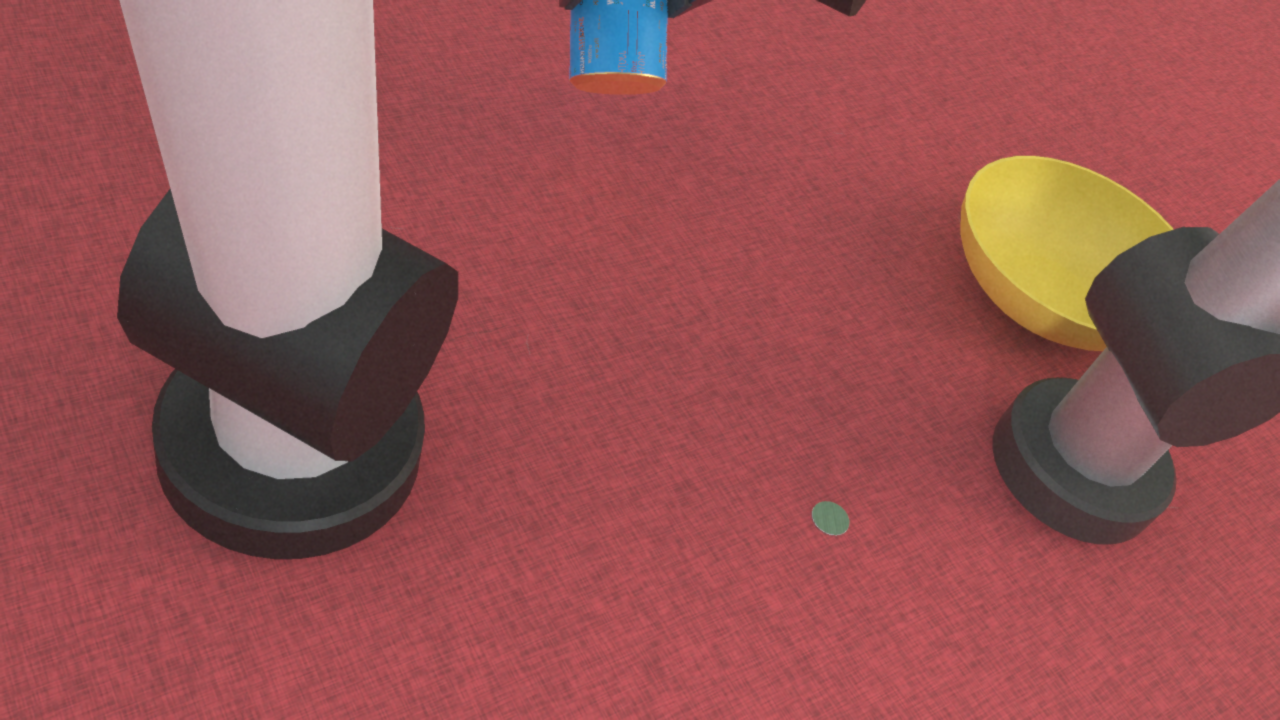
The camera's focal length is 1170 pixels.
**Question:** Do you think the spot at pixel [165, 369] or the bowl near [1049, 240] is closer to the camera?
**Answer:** The spot at pixel [165, 369].

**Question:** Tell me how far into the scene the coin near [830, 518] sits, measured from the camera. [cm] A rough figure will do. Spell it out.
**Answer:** Seventy-two centimetres.

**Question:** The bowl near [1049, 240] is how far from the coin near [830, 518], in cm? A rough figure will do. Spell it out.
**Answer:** Thirty-six centimetres.

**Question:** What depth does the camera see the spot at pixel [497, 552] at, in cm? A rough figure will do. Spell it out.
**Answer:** Sixty-five centimetres.

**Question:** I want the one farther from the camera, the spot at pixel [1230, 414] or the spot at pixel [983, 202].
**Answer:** The spot at pixel [983, 202].

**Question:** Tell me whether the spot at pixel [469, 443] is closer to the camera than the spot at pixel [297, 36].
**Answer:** No.

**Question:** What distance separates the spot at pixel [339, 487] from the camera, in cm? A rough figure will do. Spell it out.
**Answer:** Sixty-one centimetres.

